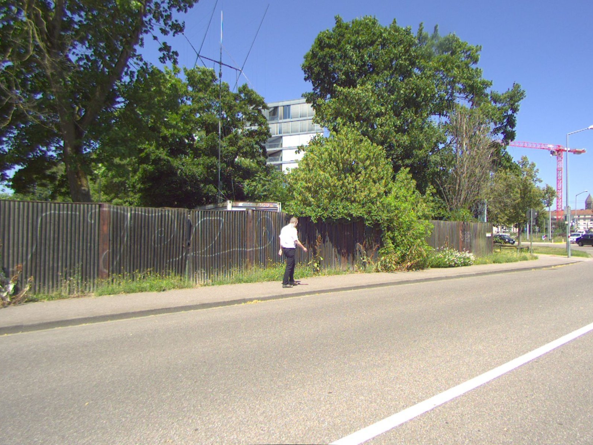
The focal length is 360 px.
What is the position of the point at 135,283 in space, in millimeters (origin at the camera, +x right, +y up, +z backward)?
(-3878, -1406, -8783)

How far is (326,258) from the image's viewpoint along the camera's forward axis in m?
13.0

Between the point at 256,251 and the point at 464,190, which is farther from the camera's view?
the point at 464,190

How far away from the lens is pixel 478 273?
1357 centimetres

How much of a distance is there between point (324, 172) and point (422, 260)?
5629 millimetres

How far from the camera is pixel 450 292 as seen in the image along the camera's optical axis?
9.21 m

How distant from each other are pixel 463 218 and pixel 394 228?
5985 millimetres

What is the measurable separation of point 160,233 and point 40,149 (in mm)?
12451

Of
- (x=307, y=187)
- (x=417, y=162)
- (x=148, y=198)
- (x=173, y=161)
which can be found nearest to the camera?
(x=307, y=187)

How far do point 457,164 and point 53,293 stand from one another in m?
18.7

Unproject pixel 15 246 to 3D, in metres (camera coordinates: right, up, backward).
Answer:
(-5.93, -0.49, -7.68)

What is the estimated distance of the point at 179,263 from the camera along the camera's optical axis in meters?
9.76

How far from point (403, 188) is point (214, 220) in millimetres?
8640

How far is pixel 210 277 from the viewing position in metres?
10.1

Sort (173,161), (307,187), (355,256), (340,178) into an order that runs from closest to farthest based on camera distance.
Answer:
1. (355,256)
2. (340,178)
3. (307,187)
4. (173,161)

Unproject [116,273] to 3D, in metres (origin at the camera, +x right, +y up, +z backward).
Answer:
(-4.36, -1.19, -8.82)

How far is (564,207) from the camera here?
25520 millimetres

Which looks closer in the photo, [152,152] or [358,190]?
[358,190]

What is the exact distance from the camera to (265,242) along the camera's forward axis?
11.4 metres

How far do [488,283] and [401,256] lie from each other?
4104 mm

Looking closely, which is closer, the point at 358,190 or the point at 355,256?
the point at 355,256

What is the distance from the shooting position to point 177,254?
968cm

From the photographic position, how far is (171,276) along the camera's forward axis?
9.50m
